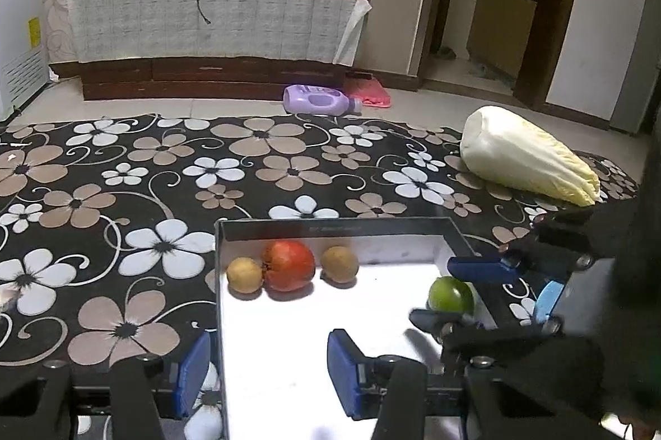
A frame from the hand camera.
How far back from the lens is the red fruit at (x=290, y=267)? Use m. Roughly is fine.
0.26 metres
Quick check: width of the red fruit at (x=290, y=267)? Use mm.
33 millimetres
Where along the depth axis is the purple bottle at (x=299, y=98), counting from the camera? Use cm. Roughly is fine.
159 centimetres
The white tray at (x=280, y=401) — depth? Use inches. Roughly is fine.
8 inches
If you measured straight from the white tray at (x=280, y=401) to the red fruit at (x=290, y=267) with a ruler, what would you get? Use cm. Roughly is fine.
8 centimetres
